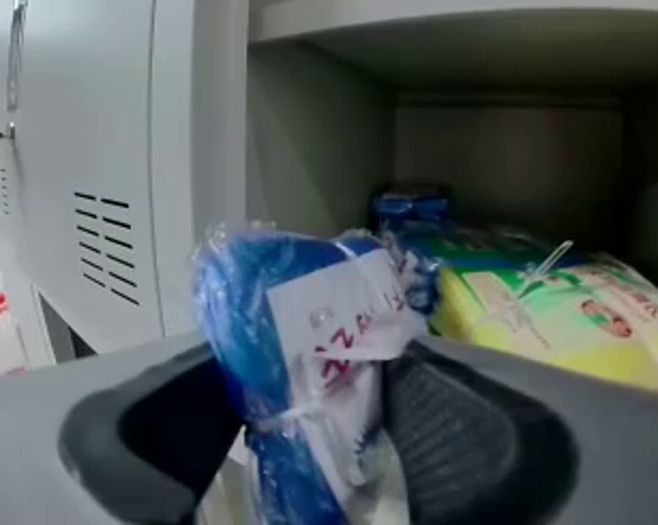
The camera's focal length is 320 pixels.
1. Can you tell how far the yellow-green pack at (592, 318) is from the camera?
A) 3.2in
B) 21.4in
C) 6.1in
D) 11.4in
C
2. Order the spot at pixel (363, 86) and the open locker at (560, 22) by distance to the camera: which is closest?
A) the spot at pixel (363, 86)
B) the open locker at (560, 22)
B
3. How far is the spot at pixel (288, 331) from where the picture was taken?
A) 6.6in
B) 1.6in
C) 3.2in
C
4. Which is nearer in depth, the spot at pixel (193, 170) or the spot at pixel (416, 196)?
A) the spot at pixel (416, 196)
B) the spot at pixel (193, 170)
B
5. How far is the spot at pixel (163, 103) from me, looking through this camera?
A) 13.5in
B) 7.9in
C) 4.6in
C
6. Which one is closer to the lens, the spot at pixel (461, 442) or the spot at pixel (554, 86), in this image?
A) the spot at pixel (554, 86)
B) the spot at pixel (461, 442)
B
